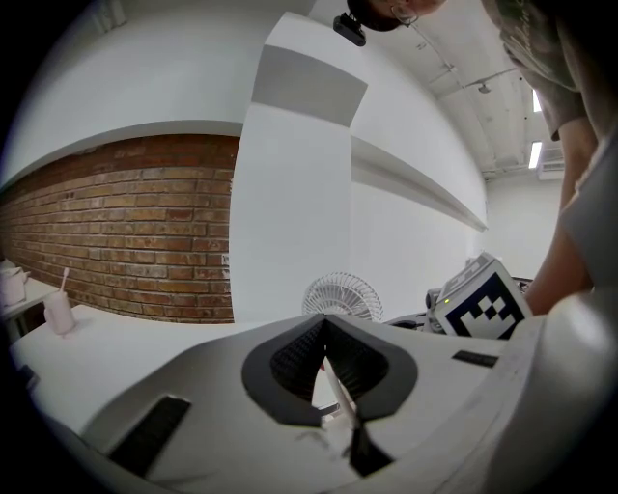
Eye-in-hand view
Judging by eye, pixel (x=226, y=232) is 52.5 cm from the camera.
The estimated depth of pixel (x=444, y=268) from the camera is 133.4 cm.
The z-distance from the camera to pixel (x=195, y=166) is 44.6 cm.
From where the picture was taken, pixel (x=388, y=147) is about 64.5 cm away.
The range offset of pixel (x=209, y=234) beyond pixel (x=261, y=123) is 11.9 cm.
Straight-line distance, pixel (x=195, y=166) to pixel (x=209, y=234): 29.1 cm.
Along the camera's viewing axis, pixel (x=389, y=278) is 90.8 cm out.
The distance of pixel (x=388, y=147) from pixel (x=226, y=232) is about 87.6 cm.
